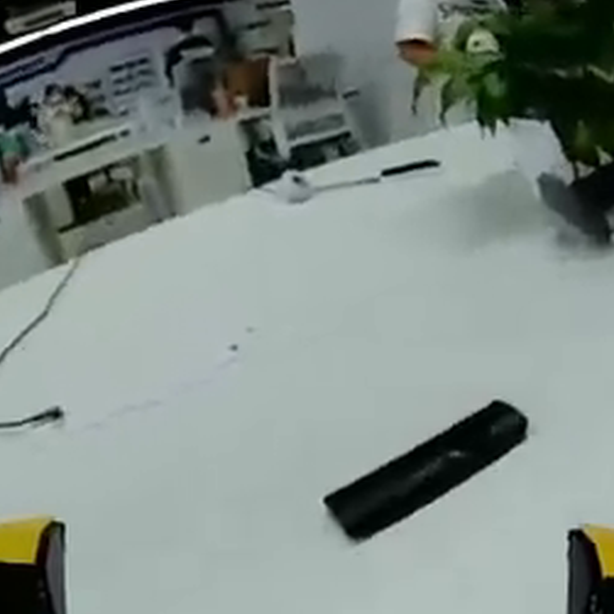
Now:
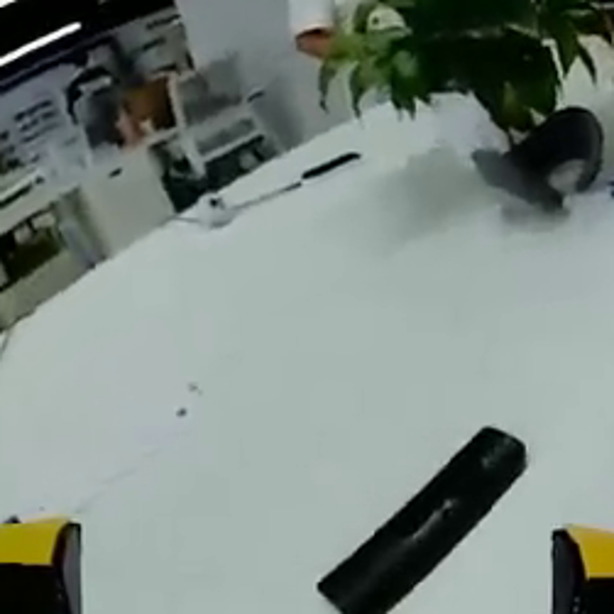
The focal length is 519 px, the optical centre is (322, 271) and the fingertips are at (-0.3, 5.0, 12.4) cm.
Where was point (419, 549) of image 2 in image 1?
[421, 485]
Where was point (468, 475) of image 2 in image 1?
[475, 436]
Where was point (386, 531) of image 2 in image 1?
[393, 466]
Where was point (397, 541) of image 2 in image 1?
[402, 476]
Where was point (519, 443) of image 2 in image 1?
[524, 418]
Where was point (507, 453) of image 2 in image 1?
[513, 425]
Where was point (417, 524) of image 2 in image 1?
[421, 465]
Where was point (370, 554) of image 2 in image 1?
[375, 482]
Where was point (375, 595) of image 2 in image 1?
[376, 514]
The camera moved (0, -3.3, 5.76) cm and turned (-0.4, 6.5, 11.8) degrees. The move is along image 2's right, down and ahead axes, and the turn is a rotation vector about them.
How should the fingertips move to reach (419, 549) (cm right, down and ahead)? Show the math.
In image 1: (421, 485)
Lens distortion: too large to triangulate
Depth by eye ≈ 25.7 cm
Right of the camera ≈ 5.4 cm
Down from the camera ≈ 15.5 cm
Offset = (right, down, depth) - fingertips = (5.4, 15.5, 25.7) - (-0.3, 5.0, 12.4) = (5.7, 10.5, 13.3) cm
Between the fingers? no
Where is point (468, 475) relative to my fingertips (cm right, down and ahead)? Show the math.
In image 1: (475, 436)
Lens distortion: too large to triangulate
Depth by eye ≈ 28.6 cm
Right of the camera ≈ 8.8 cm
Down from the camera ≈ 12.3 cm
Offset = (right, down, depth) - fingertips = (8.8, 12.3, 28.6) - (-0.3, 5.0, 12.4) = (9.1, 7.3, 16.2) cm
Between the fingers? no
